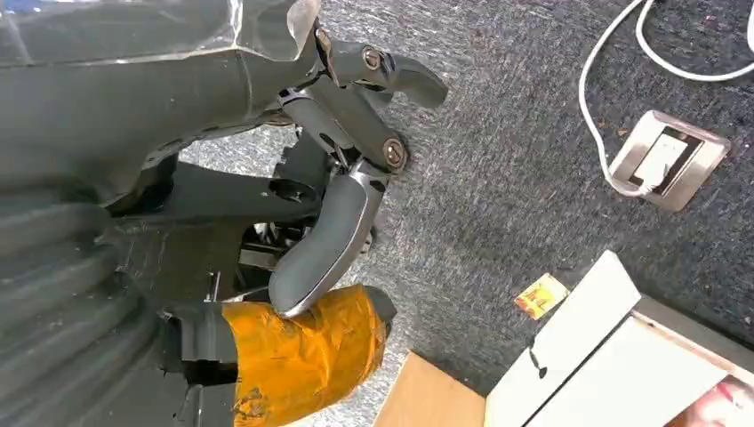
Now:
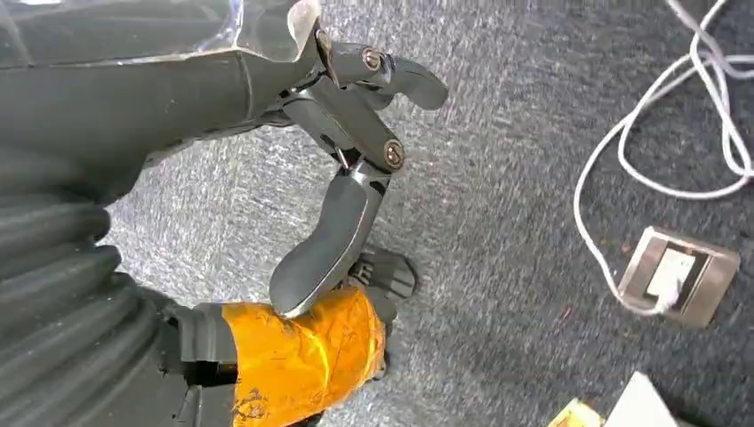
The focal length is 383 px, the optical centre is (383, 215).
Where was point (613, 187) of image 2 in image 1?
[623, 66]
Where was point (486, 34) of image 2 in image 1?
out of view
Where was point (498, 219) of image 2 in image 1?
[498, 96]
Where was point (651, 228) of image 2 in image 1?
[651, 112]
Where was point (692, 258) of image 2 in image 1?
[684, 144]
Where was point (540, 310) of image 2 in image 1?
[527, 191]
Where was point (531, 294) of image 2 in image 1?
[521, 174]
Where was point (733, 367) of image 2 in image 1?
[694, 247]
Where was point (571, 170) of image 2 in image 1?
[582, 45]
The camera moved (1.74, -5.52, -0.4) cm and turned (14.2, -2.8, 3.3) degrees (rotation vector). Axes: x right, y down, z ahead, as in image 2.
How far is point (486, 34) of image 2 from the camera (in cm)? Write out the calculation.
Match in image 1: out of view, so can't triangulate
Depth ~ 62.0 cm
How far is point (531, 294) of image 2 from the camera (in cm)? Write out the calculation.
Match in image 1: (521, 174)
Lens distortion: small
Without the rotation = (521, 174) rotated by (-14.2, 2.8, -3.3) degrees = (543, 261)
Disparity in y = 261 - 294 = -33 px
Pixels from centre = 261 - 215 = 46 px
Depth = (focal length * move down - pixels from centre * move ahead) / disparity = (383 * (-5.52) - 46 * (-0.4)) / (-33) = (-2114.16 - (-18.4)) / (-33) = -2095.76 / (-33) = 63.5 cm
